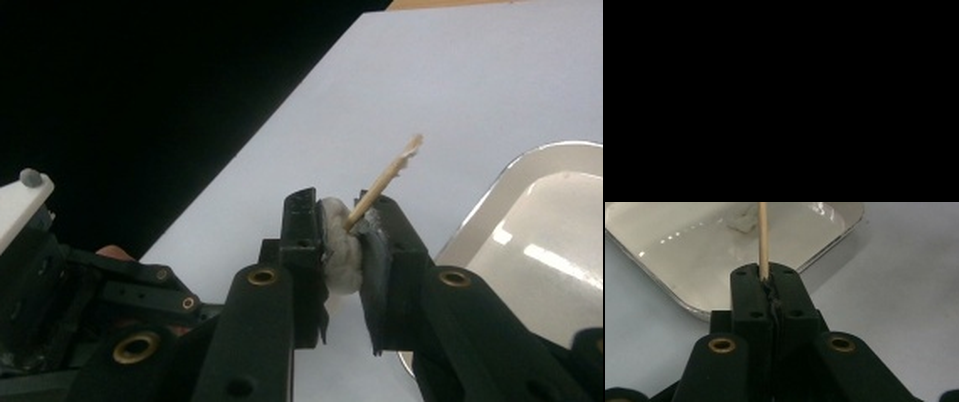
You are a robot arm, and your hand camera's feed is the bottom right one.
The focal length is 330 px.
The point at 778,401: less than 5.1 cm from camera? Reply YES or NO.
NO
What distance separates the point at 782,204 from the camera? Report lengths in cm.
approximately 25 cm
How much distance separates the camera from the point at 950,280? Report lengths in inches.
approximately 9 in
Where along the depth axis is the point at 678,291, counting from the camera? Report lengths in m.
approximately 0.19 m
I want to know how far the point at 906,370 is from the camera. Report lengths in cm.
approximately 18 cm
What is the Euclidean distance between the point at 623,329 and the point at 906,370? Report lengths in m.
approximately 0.15 m
